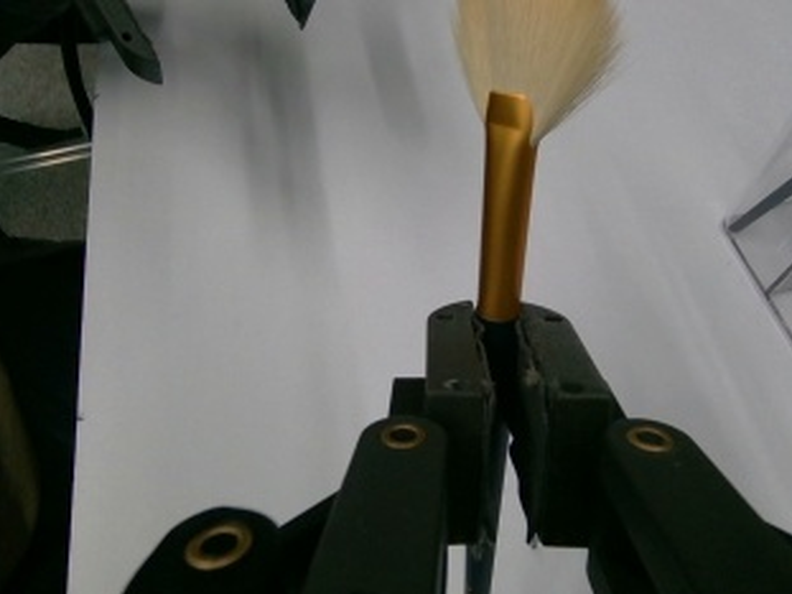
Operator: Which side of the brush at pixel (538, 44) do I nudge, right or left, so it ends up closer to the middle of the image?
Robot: right
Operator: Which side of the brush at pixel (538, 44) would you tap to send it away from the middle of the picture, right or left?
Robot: left
